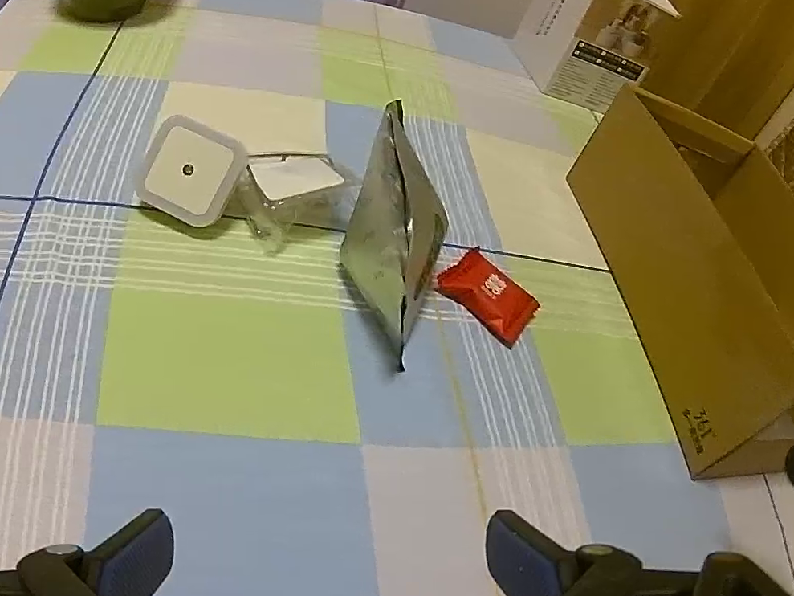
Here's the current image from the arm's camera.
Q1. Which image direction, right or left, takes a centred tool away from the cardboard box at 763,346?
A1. Left.

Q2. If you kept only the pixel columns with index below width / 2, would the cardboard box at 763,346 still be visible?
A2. No.

